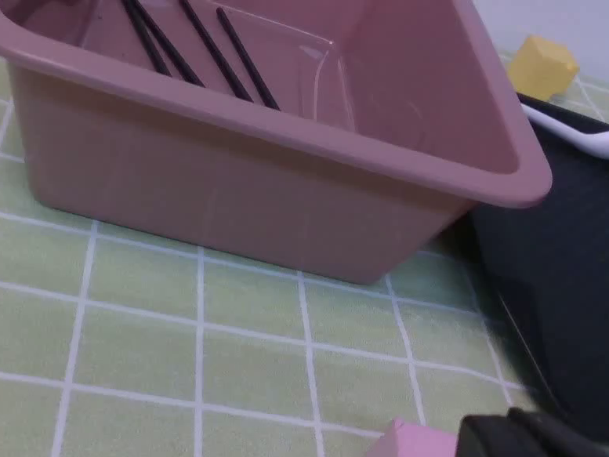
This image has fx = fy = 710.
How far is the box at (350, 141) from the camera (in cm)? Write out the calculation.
Real span ≈ 20.7 cm
Opposite edges: (23, 141), (538, 141)
Apparent span = 538 - 23 = 515 px
Depth = focal length × real span / apparent span = 710 × 20.7 / 515 = 28.5 cm
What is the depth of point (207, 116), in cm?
23.5
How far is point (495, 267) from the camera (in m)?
0.34
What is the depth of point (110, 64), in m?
0.23
